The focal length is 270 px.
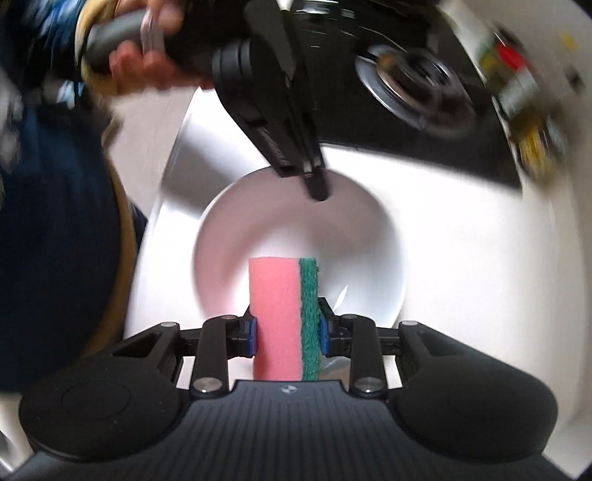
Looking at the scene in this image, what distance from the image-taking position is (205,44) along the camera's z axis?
10.3 cm

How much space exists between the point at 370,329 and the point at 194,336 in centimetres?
6.2

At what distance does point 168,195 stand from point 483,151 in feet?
1.343

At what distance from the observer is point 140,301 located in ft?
0.748

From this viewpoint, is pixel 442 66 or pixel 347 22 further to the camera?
pixel 347 22

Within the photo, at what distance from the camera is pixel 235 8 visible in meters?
0.083

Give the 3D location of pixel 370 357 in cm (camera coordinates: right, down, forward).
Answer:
(2.3, 3.3, 6.9)

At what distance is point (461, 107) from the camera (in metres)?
0.299

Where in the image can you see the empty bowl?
[296, 229]

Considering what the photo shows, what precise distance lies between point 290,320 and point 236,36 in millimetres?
125

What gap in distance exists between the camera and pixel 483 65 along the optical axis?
37.1 cm

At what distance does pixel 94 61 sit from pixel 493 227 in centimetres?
42.3

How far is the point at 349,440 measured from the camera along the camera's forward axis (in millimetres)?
39

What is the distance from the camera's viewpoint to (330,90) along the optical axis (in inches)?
12.08

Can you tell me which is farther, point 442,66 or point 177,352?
point 442,66

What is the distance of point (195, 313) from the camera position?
22.9 cm

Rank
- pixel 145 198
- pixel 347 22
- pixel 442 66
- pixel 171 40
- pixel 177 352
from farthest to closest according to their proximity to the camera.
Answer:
pixel 145 198
pixel 347 22
pixel 442 66
pixel 171 40
pixel 177 352

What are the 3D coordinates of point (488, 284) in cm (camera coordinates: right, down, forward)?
(23.3, 5.4, 25.6)

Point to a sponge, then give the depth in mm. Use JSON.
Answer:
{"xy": [282, 315], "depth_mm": 112}
